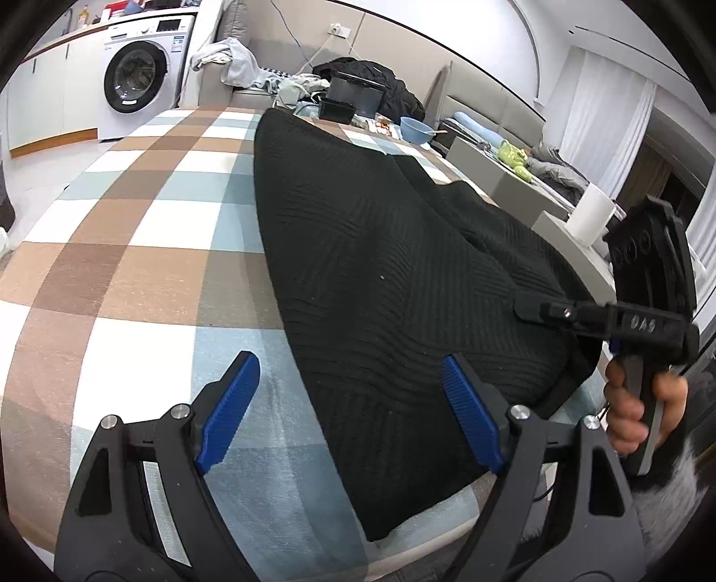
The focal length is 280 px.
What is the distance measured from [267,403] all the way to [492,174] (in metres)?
0.959

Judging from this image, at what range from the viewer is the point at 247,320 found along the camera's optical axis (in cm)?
16.6

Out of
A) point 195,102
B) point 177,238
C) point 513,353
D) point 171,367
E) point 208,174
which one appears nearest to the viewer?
point 171,367

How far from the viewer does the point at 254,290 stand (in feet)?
0.608

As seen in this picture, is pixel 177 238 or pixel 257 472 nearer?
pixel 257 472

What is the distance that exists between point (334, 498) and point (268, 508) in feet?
0.108

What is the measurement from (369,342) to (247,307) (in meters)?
0.087

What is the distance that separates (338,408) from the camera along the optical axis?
0.391 ft

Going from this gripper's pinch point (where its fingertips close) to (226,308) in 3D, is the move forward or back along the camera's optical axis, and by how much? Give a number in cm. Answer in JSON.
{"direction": "forward", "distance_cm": 3.6}

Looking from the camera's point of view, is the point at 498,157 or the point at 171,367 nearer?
the point at 171,367

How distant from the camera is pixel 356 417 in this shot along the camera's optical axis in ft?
0.386

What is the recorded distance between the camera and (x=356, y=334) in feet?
0.457

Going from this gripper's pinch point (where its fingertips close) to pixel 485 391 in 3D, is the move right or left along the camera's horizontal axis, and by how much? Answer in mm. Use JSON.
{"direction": "right", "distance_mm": 46}

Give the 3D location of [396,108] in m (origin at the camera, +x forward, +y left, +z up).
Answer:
(1.550, -0.304, 1.152)

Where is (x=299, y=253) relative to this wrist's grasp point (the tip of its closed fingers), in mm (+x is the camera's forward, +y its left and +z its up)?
(36, 31, 52)

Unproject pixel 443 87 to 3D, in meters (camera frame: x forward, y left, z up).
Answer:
(2.562, -1.112, 2.328)

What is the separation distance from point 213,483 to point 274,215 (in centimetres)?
16.9

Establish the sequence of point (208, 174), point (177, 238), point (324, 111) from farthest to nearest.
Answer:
point (324, 111), point (208, 174), point (177, 238)

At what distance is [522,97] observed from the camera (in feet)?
9.226

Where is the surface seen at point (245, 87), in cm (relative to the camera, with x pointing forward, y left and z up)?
(128.9, 64.4, 119.8)

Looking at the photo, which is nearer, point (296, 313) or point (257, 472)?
point (257, 472)

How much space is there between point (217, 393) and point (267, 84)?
1856 millimetres

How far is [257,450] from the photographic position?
0.368ft

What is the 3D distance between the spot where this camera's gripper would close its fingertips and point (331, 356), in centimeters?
0.9

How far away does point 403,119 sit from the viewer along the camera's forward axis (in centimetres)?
119.9

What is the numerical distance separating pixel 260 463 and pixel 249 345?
0.231 feet

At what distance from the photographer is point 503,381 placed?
0.137 meters
